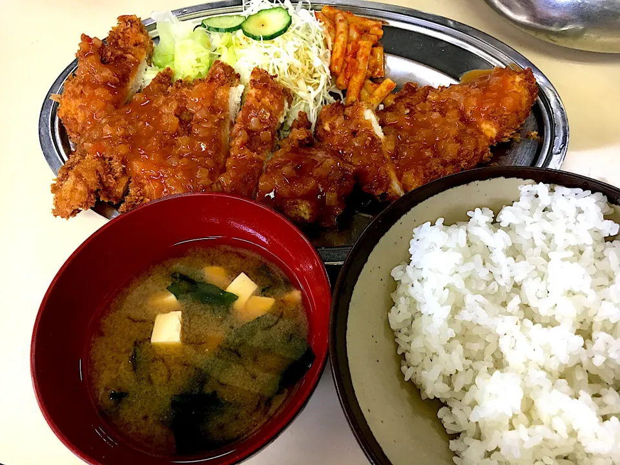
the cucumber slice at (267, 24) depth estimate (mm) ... 332
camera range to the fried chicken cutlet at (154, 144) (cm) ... 28
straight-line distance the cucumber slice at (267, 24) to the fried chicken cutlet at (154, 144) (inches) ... 4
